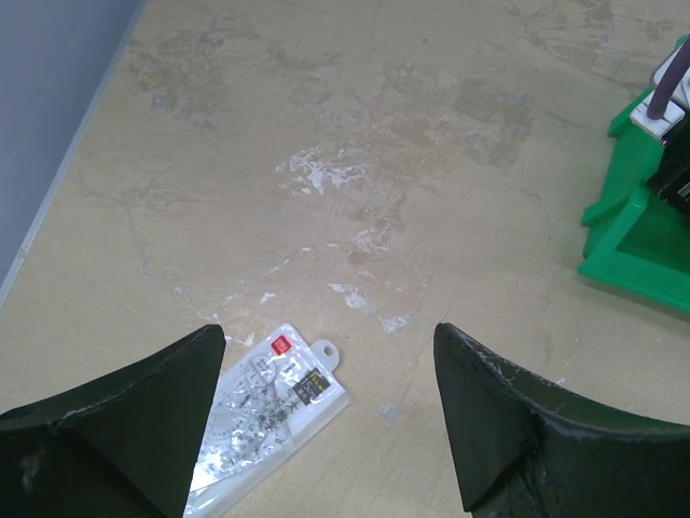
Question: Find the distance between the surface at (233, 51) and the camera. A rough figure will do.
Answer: ~0.40 meters

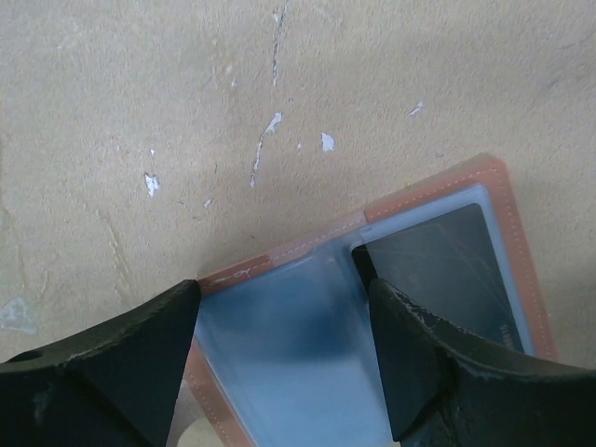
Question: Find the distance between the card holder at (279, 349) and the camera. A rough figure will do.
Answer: ~0.16 meters

